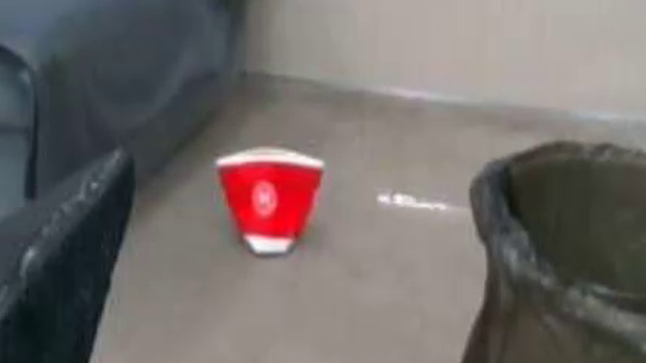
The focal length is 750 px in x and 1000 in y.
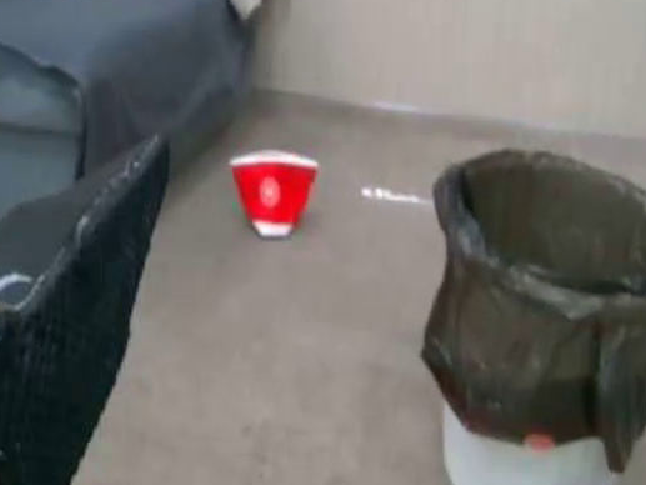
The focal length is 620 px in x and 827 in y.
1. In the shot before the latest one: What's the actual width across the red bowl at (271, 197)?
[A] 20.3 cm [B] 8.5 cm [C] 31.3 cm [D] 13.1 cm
D
